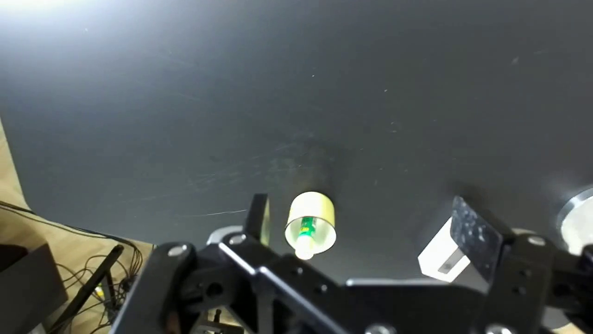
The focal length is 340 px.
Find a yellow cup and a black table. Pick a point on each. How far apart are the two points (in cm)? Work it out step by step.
Yellow cup: at (311, 204), depth ≈ 63.5 cm
Black table: at (370, 116), depth ≈ 58.1 cm
Difference in the image plane ≈ 18.5 cm
Depth difference = 63.5 - 58.1 = 5.4 cm
Straight-line distance = √(difference in the image plane² + depth difference²) = √(18.5² + 5.4²) = 19.3 cm
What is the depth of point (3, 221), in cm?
188.3
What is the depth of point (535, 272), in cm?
9.1
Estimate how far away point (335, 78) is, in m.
0.55
